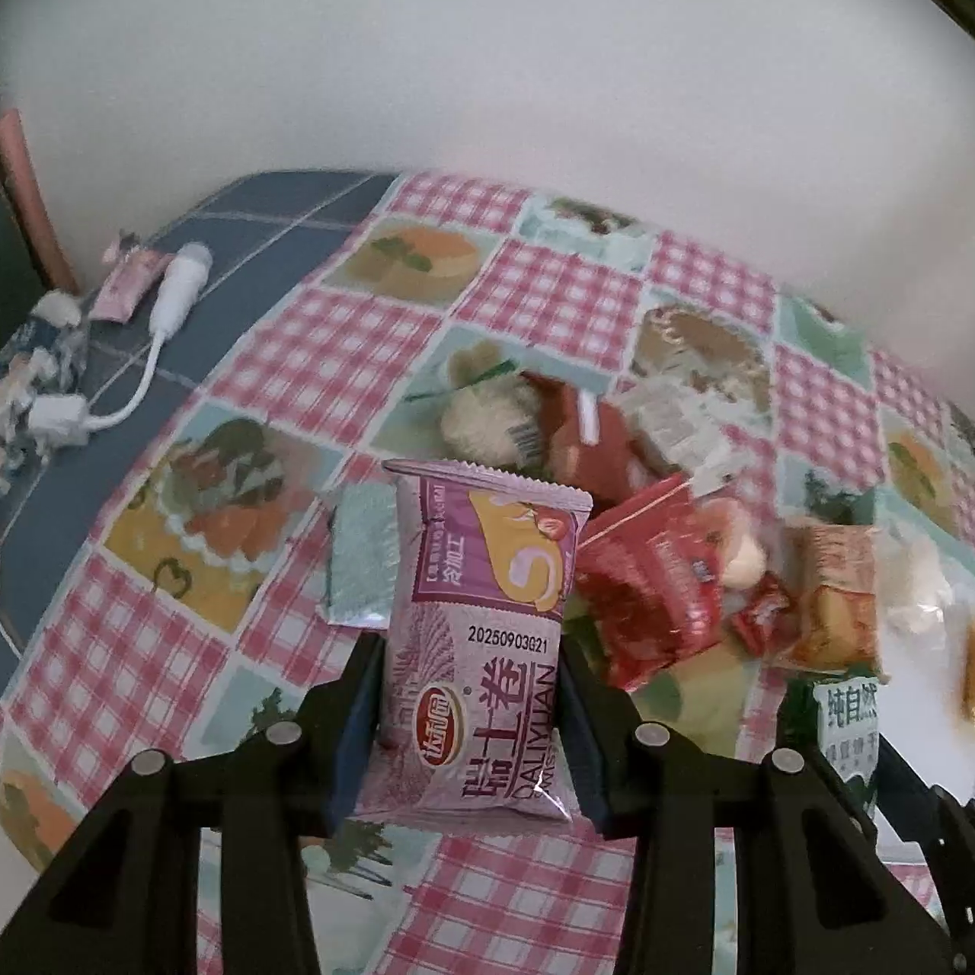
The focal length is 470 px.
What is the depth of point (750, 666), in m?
0.202
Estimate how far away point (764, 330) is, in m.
0.320
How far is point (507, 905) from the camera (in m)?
0.151
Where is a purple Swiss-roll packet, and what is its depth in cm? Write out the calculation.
Location: (481, 639)
Edge pixels: (386, 639), (558, 651)
Span in the image = sqrt((558 - 386)^2 + (651 - 639)^2) = 172 px
True span: about 4.0 cm
Depth = focal length * true span / span in the image = 470 * 4.0 / 172 = 10.9 cm
